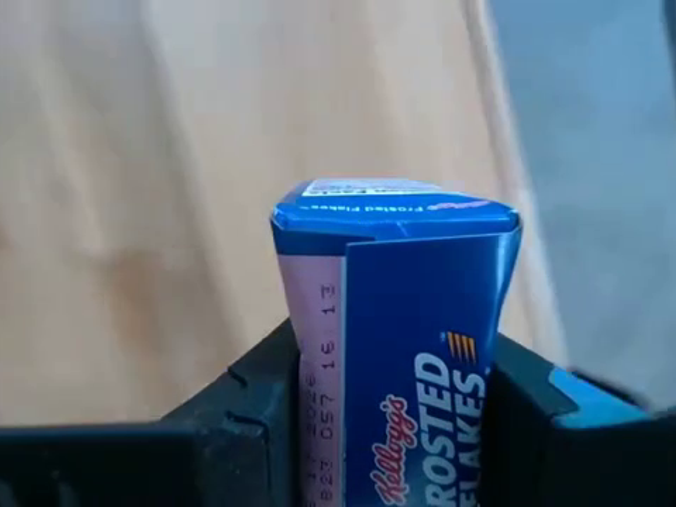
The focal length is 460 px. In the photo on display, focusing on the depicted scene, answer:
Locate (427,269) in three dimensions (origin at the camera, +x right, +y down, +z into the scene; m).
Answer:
(0.014, 0.002, 0.069)

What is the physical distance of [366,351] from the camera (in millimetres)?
72

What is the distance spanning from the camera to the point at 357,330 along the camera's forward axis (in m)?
0.071

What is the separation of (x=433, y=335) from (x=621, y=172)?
157.3 centimetres

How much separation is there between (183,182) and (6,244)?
0.395ft

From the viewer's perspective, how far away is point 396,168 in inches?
11.33

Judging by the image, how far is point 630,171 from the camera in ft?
4.537

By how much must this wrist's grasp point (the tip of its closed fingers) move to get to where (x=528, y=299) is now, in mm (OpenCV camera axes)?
(136, 17, 241)

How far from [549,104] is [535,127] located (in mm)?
82

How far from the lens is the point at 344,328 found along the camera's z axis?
0.071 m

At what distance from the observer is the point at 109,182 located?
288 mm

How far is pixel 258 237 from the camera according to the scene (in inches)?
10.54

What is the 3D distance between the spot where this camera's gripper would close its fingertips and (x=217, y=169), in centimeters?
18.4

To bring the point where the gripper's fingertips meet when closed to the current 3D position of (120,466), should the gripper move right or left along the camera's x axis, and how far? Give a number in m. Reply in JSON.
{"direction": "left", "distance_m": 0.028}

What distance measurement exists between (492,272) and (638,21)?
5.639ft

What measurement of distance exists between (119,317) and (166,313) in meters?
0.029

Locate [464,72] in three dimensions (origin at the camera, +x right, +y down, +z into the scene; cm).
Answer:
(8.2, -11.8, 29.8)

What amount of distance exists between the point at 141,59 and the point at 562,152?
131.8 cm

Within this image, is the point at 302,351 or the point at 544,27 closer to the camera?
the point at 302,351

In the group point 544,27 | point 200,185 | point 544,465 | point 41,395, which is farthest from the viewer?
point 544,27

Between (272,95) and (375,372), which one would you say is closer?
(375,372)

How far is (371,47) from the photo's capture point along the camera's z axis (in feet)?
0.923

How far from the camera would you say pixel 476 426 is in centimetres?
7.4

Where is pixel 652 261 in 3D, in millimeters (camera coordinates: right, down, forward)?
(980, 24, 1412)

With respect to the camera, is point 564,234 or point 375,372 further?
point 564,234

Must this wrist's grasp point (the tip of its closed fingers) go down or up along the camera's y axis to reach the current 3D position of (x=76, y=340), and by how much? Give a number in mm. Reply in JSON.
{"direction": "down", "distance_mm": 36}

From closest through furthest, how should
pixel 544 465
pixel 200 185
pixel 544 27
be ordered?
pixel 544 465
pixel 200 185
pixel 544 27
